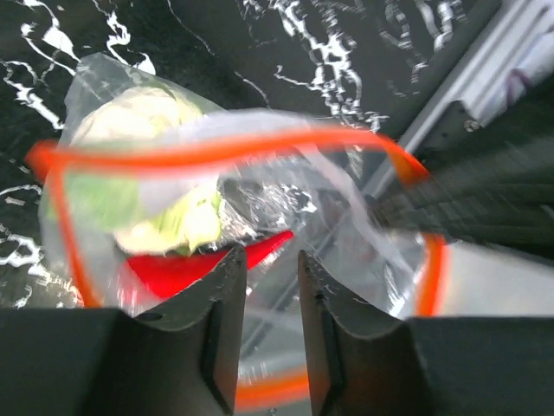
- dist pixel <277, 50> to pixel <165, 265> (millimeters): 219
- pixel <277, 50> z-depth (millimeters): 316
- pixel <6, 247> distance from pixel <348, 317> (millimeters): 280
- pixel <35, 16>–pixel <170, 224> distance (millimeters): 186
